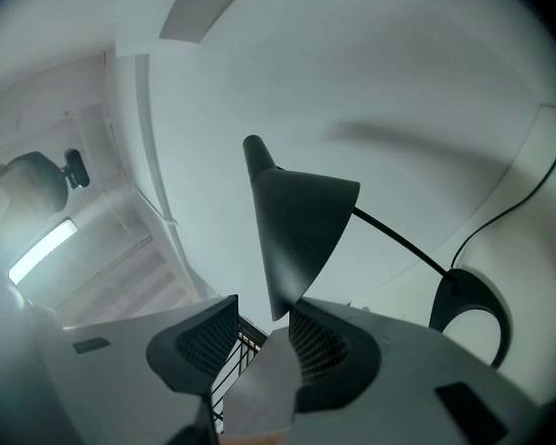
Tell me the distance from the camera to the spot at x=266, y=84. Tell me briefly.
279 mm, roughly.
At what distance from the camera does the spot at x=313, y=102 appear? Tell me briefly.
Close to 265 mm.
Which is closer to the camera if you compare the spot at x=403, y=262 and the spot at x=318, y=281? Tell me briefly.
The spot at x=403, y=262.
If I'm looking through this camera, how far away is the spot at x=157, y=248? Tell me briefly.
About 2485 mm.
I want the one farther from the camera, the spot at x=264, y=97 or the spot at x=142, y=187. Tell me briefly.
The spot at x=142, y=187 is deeper.
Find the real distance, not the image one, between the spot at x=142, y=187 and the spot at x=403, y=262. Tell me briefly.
Close to 1786 mm.
